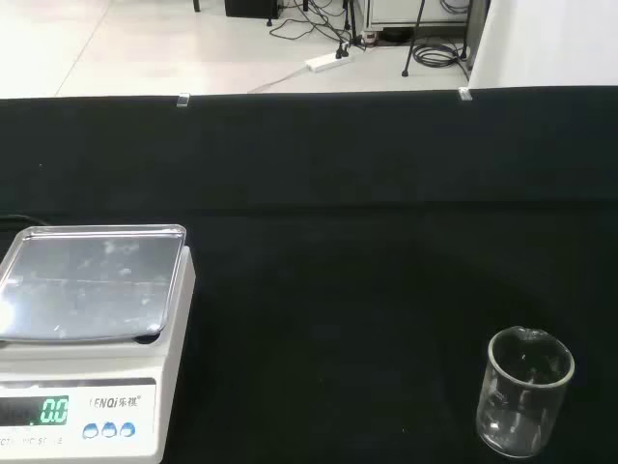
- Tell me how far it is between point column 394, row 301 and point column 368, row 67. Give it in inches.
- Roughly 88.9 in in a straight line.
- Please report the distance between the lens and point column 529, row 319. Give it in inches.
- Close to 25.7 in.
- Find the distance between point column 269, row 32 and the camera. Give it in inches.
- The camera is 122.6 in from point column 269, row 32.
- what is distance between point column 529, row 319 and point column 162, row 84
Give it in inches.
- Straight line: 91.5 in.
- Roughly how far is point column 156, row 392 from point column 269, row 32 in the actual scene (inches)?
- I'd say 112.1 in.
- camera to point column 156, row 392 longer than camera to point column 368, row 67?
- No.
